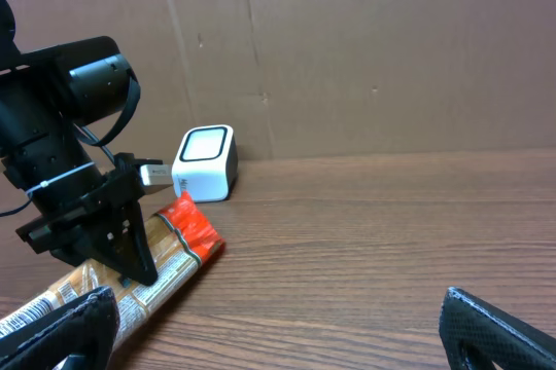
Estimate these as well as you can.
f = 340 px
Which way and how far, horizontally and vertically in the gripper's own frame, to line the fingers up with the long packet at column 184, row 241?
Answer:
3.9 in left / 5.1 in down
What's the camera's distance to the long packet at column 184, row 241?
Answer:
approximately 13.8 in
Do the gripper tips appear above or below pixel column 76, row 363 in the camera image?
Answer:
above
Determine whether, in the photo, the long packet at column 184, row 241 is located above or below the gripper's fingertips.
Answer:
above
